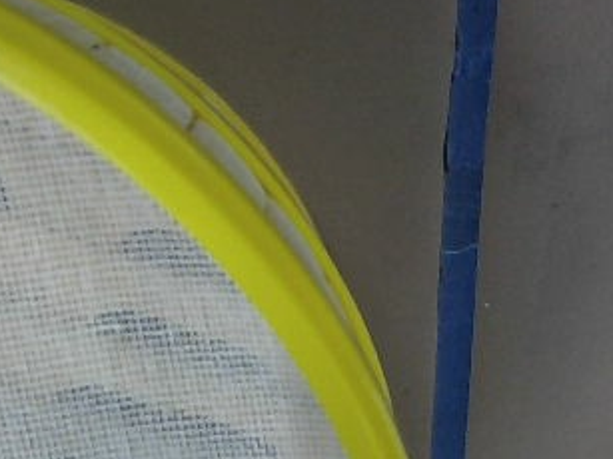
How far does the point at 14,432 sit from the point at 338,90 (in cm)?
11.6

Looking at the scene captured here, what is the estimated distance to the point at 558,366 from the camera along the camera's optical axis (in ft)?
0.845

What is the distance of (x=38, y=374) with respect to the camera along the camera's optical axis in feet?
0.562

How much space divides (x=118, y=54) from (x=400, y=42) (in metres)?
0.121

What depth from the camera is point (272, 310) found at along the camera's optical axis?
4.79 inches

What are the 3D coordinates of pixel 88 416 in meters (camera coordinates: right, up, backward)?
(-0.040, -0.035, -0.172)

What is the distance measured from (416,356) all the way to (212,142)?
141mm

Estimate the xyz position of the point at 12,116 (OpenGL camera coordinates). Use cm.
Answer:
(-4.9, 1.9, -15.9)

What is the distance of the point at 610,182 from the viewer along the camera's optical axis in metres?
0.247

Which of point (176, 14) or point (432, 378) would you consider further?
point (432, 378)

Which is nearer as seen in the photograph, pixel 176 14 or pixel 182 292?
pixel 182 292

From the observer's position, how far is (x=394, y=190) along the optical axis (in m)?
0.245

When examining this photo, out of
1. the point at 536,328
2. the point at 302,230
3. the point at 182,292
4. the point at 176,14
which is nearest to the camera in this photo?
the point at 302,230

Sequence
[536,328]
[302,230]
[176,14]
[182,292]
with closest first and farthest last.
[302,230] < [182,292] < [176,14] < [536,328]

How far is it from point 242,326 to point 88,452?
0.134 ft

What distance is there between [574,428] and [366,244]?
0.270 ft

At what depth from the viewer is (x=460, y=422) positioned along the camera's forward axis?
26.0cm

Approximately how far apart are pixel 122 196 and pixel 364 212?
3.83 inches

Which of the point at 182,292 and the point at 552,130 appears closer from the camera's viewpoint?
the point at 182,292

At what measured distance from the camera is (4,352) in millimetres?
171

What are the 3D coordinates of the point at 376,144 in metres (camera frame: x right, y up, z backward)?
(0.018, 0.022, -0.242)

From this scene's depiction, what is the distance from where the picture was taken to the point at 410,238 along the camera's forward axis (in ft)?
0.813

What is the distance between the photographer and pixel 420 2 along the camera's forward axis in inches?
9.25
